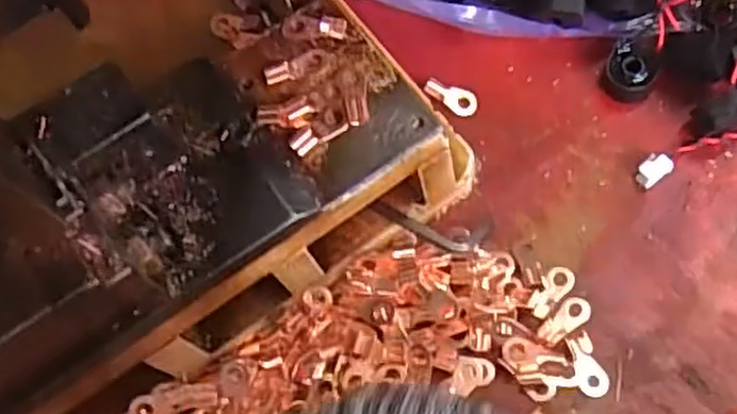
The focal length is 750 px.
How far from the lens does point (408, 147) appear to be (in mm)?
286

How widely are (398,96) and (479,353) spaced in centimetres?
11.0

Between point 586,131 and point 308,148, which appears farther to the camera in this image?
point 586,131

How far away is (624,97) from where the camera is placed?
343mm

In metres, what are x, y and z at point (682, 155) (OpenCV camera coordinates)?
(0.142, -0.023, 0.327)

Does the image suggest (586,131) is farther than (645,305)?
Yes

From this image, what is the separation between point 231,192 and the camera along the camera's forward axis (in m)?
0.279

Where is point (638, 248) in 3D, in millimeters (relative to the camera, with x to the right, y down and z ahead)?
(117, 18, 315)

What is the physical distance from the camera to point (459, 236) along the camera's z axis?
326 millimetres

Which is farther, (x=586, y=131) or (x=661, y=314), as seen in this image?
(x=586, y=131)

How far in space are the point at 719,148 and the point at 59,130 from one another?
266 millimetres

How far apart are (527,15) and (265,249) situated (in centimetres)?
17.8

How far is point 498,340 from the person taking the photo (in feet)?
0.988

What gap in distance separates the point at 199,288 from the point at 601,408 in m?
0.162

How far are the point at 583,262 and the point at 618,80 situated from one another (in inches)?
3.54

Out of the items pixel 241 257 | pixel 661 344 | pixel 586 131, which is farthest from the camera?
pixel 586 131

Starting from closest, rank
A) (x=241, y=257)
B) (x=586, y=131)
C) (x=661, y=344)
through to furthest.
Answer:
(x=241, y=257) < (x=661, y=344) < (x=586, y=131)

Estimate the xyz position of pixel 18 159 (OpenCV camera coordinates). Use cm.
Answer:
(-9.2, -1.2, 21.4)

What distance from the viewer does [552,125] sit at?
1.134ft

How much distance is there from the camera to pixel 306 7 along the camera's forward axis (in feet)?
1.037

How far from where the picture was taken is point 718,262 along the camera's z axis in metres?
0.307

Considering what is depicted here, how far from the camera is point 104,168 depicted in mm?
266

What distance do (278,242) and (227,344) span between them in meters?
0.068
